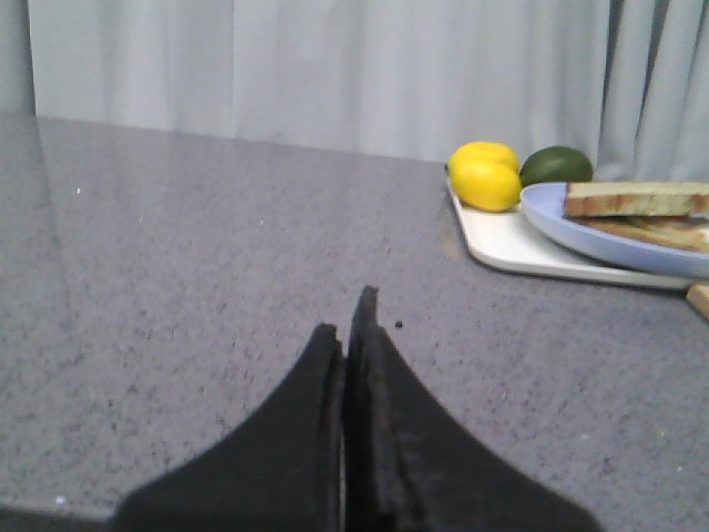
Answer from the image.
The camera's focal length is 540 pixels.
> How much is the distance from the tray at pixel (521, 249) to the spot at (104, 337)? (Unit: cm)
~35.4 centimeters
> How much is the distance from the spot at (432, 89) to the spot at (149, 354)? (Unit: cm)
~57.3 centimeters
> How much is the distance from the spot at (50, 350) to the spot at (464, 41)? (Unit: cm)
~62.2 centimeters
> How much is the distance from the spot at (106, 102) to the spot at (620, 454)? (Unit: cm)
~76.9 centimeters
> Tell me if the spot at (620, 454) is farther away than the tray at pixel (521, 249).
no
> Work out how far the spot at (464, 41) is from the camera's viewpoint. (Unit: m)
~0.728 meters
